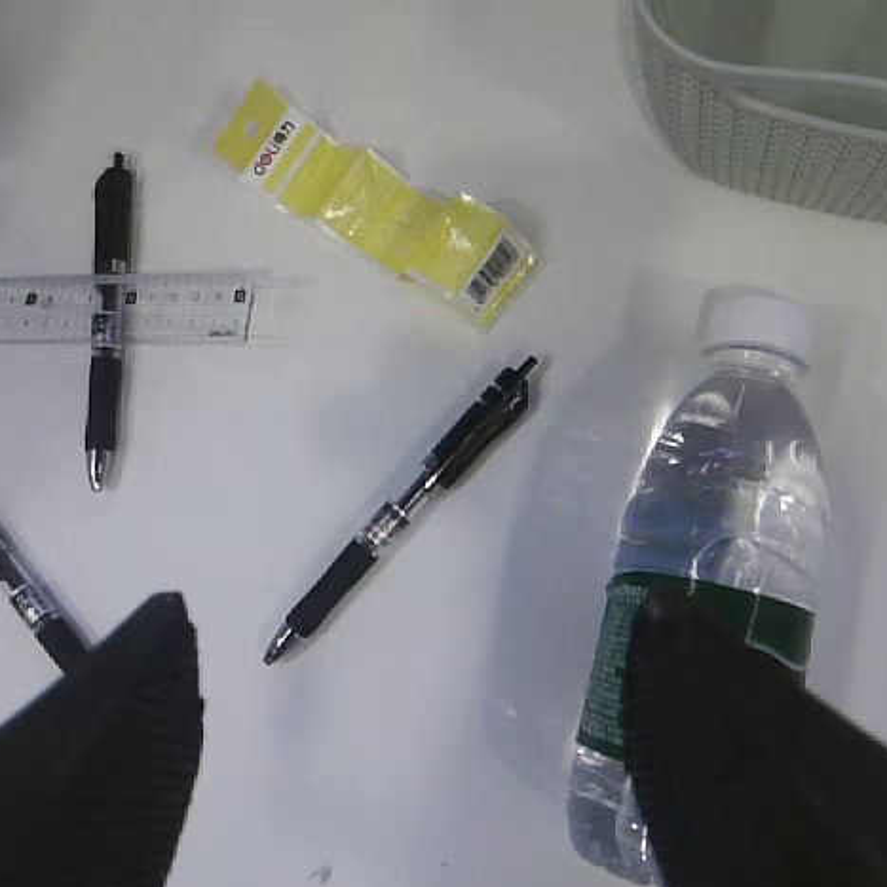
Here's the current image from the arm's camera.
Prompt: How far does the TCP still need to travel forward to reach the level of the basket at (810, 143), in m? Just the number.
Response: 0.19

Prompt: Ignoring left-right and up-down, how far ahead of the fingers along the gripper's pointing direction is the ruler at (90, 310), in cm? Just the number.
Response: 27

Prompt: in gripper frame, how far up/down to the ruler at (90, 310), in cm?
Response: down 5

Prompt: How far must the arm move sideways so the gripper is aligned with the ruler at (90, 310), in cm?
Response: left 12

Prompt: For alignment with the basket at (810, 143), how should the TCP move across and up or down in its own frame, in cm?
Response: right 13; up 3

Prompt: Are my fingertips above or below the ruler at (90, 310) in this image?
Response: below

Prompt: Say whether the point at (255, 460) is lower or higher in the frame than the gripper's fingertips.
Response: higher

